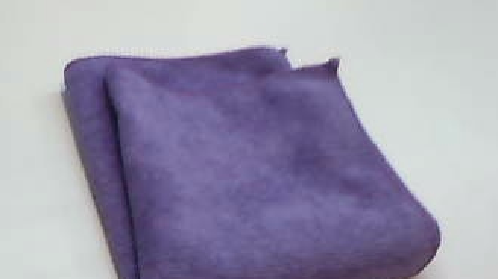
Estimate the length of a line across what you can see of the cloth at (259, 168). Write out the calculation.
Physical size ≈ 15.6 cm
Endpoints: (93, 197), (379, 148)
Size in pixels = sqrt((379 - 93)^2 + (197 - 148)^2) = 290 px
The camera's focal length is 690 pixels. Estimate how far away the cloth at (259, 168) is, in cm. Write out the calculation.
Distance = focal length * physical size / size in pixels = 690 * 15.6 / 290 = 37.1 cm
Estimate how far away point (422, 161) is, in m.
0.405
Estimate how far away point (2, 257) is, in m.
0.299
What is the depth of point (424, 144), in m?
0.417
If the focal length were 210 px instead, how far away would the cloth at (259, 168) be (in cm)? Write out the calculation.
Distance = focal length * physical size / size in pixels = 210 * 15.6 / 290 = 11.3 cm
